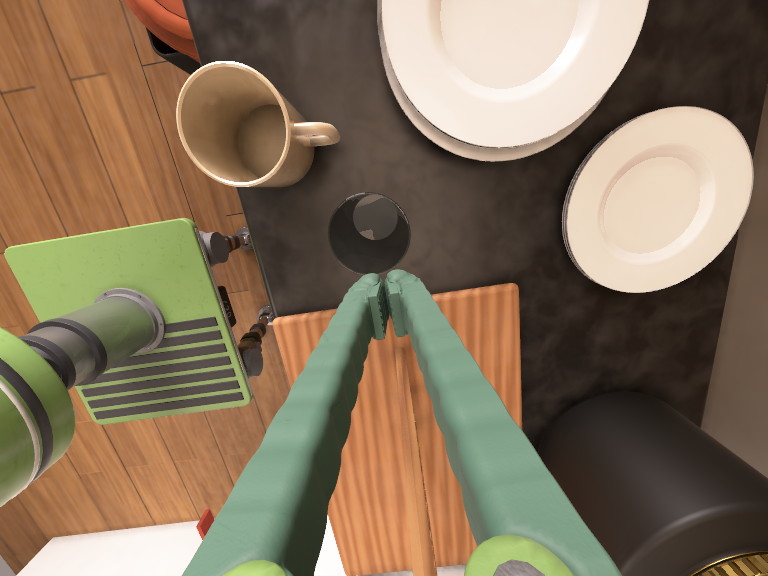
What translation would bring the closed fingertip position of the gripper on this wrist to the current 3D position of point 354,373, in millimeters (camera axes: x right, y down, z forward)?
(-16, 32, -92)

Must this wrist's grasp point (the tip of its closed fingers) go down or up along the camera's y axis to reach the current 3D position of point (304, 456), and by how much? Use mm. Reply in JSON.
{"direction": "down", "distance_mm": 38}

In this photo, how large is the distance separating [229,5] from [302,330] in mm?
385

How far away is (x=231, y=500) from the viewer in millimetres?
72

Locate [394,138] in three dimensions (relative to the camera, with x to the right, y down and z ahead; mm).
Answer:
(13, -183, 369)

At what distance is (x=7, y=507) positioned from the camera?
1.77m

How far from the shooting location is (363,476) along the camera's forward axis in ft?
1.66

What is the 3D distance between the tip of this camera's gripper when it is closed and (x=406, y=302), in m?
0.05

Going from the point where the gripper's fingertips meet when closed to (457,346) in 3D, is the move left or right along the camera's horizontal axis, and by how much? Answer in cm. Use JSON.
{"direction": "right", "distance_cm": 2.8}

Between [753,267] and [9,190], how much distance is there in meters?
3.09

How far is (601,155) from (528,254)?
137 millimetres

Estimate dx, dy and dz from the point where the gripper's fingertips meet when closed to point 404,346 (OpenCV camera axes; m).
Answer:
(0.027, 0.076, 0.200)

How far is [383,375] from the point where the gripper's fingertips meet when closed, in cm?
24.6

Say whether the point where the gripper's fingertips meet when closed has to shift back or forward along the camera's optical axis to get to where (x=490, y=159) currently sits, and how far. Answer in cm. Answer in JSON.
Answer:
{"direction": "forward", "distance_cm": 10.8}

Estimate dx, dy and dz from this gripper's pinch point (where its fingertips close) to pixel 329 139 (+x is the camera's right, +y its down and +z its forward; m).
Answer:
(-0.063, -0.173, 0.100)

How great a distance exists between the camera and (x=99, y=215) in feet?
4.16

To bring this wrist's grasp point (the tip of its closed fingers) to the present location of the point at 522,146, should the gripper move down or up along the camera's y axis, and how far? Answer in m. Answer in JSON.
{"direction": "up", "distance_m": 0.168}

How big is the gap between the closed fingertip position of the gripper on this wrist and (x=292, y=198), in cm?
23.3

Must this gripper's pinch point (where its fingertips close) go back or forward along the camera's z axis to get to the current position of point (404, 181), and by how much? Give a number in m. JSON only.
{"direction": "forward", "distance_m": 0.150}

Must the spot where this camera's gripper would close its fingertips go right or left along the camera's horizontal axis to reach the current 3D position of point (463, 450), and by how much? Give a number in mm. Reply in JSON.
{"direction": "right", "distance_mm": 18}
